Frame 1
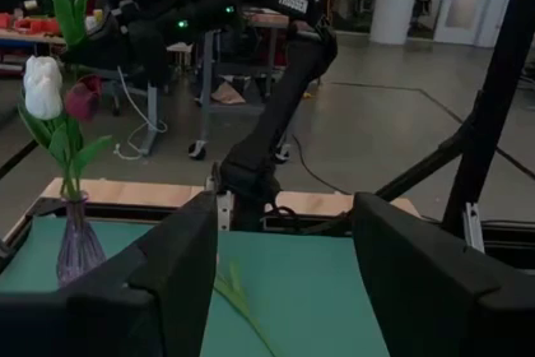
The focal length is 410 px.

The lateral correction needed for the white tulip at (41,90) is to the left.
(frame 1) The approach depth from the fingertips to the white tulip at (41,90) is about 31.4 centimeters.
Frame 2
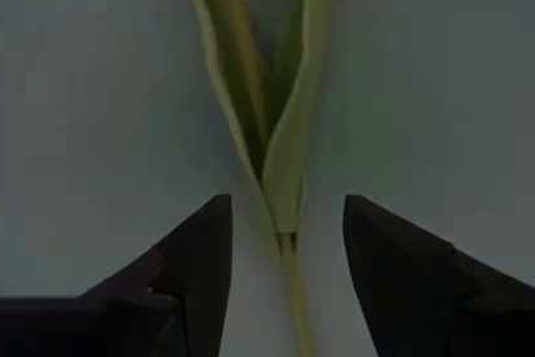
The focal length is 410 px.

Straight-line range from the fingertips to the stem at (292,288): 4.5 centimeters.
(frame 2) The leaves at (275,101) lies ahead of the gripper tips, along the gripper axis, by 2.7 centimeters.
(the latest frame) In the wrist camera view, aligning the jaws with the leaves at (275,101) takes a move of 0.3 centimeters left and 2.4 centimeters up.
